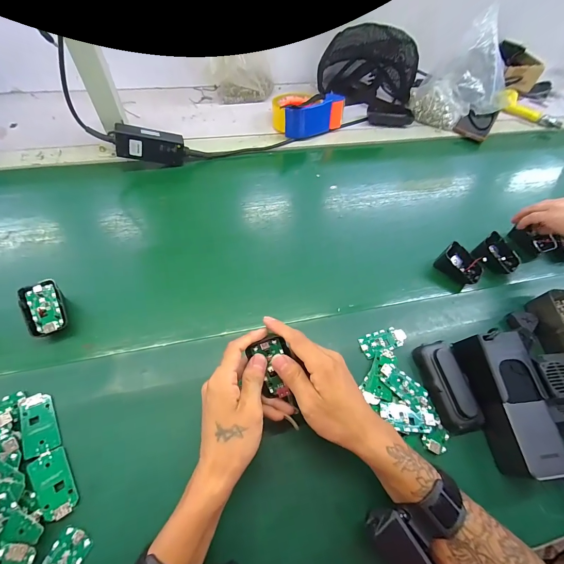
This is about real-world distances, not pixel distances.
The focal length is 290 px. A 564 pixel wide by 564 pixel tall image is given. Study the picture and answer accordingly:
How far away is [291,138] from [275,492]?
2.104ft

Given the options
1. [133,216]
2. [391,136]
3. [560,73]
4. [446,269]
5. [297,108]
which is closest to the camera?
[446,269]

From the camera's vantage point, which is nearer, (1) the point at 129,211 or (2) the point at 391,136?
(1) the point at 129,211

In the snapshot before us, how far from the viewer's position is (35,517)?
0.277m

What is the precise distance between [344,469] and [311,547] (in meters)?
0.076

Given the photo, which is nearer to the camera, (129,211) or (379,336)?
(379,336)

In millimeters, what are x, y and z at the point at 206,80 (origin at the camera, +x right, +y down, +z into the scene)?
(-195, -524, 762)

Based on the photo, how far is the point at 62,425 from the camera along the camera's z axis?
12.85 inches

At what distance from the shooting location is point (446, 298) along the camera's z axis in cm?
45.6

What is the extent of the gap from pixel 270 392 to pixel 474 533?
8.60 inches

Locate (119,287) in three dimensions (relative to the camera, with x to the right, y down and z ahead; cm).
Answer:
(-26.0, 0.9, 46.8)

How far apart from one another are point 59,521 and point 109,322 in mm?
235

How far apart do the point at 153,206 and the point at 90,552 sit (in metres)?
0.486

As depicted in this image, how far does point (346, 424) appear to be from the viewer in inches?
10.87

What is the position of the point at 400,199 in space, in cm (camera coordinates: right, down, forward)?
(23.7, -16.5, 58.6)

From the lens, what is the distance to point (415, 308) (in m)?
0.443

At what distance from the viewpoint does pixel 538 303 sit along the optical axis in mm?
436

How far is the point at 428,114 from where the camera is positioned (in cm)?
71.6

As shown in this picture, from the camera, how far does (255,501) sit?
303 millimetres

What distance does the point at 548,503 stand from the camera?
33.3cm

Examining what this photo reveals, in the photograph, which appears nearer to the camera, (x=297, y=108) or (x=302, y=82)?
(x=297, y=108)

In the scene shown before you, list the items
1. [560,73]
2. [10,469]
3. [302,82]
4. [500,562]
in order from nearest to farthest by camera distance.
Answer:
[500,562] → [10,469] → [302,82] → [560,73]

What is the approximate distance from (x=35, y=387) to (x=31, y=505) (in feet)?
0.390
